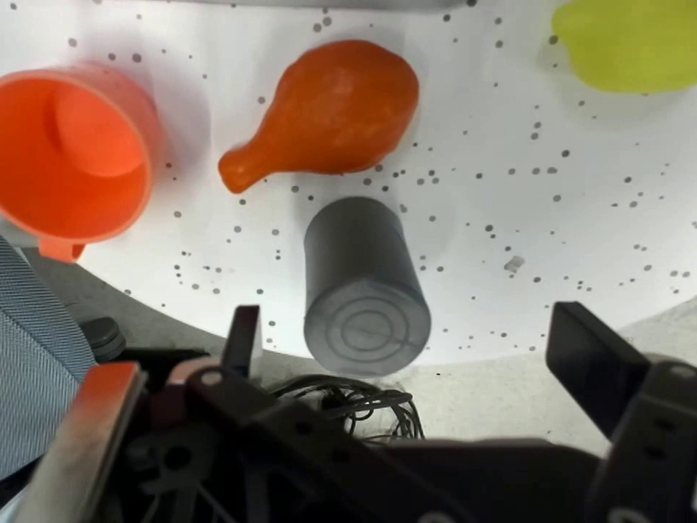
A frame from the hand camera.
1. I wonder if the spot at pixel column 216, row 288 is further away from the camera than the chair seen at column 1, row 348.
Nope
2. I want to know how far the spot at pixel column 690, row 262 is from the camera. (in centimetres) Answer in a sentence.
Along the camera's viewing axis, the spot at pixel column 690, row 262 is 24.8 centimetres out.
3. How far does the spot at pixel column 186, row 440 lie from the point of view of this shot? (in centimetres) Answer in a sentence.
The spot at pixel column 186, row 440 sits 11.2 centimetres from the camera.
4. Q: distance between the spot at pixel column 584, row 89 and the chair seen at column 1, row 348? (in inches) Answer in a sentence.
The spot at pixel column 584, row 89 and the chair seen at column 1, row 348 sit about 16.1 inches from each other.
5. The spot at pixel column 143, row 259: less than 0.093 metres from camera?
Nope
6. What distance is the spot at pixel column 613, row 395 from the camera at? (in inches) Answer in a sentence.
Along the camera's viewing axis, the spot at pixel column 613, row 395 is 5.2 inches out.
